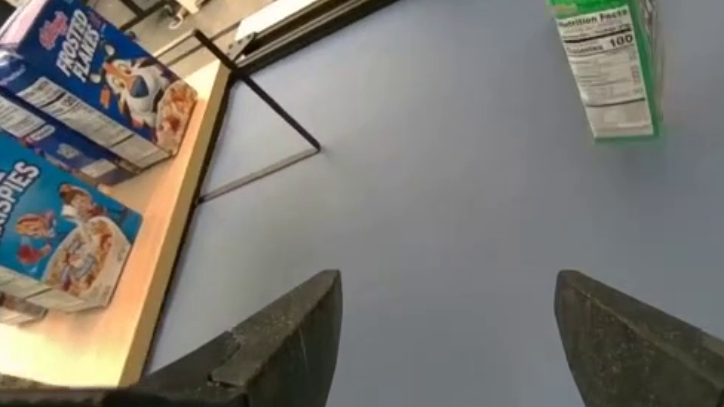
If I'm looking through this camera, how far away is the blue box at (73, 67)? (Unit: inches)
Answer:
12.8 in from the camera.
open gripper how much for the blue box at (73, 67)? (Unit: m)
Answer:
Maybe 0.081 m.
